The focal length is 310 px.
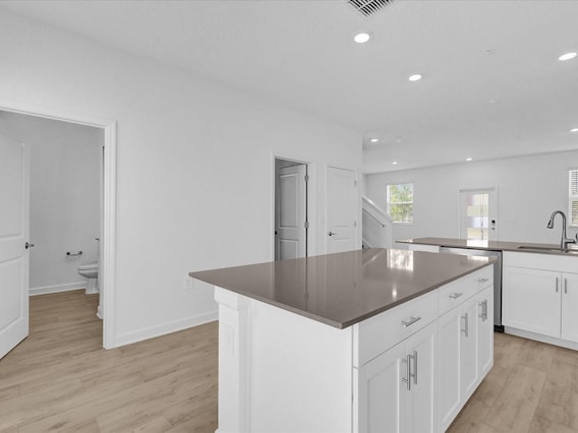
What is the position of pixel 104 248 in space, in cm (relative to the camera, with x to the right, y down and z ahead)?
(-163, 28, 283)

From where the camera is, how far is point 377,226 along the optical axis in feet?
20.6

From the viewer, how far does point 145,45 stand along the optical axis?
2784 millimetres

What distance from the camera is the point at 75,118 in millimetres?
2637

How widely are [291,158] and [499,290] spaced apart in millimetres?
2864

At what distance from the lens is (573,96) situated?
361 centimetres

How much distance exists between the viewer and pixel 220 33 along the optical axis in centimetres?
257

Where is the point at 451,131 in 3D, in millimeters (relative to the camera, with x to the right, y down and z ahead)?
(2865, -1495, 5346)

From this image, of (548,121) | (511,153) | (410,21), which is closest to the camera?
(410,21)

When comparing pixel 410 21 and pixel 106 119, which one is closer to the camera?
pixel 410 21

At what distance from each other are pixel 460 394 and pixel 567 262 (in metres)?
1.87

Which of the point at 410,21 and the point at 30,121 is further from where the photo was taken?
the point at 30,121

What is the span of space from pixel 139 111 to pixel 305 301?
2.69m

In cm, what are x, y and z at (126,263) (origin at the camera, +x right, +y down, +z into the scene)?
(-148, 43, 291)

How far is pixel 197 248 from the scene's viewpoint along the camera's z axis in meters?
3.35

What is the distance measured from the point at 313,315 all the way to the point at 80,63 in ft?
9.64

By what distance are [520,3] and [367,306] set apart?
2.44 meters

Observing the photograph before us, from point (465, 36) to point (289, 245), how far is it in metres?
3.34

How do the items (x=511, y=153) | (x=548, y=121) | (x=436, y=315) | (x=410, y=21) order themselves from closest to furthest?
1. (x=436, y=315)
2. (x=410, y=21)
3. (x=548, y=121)
4. (x=511, y=153)

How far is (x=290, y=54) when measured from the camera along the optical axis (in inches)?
113

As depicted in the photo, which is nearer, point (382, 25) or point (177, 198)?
point (382, 25)

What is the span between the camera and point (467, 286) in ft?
5.88

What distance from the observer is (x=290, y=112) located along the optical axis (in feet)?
13.9
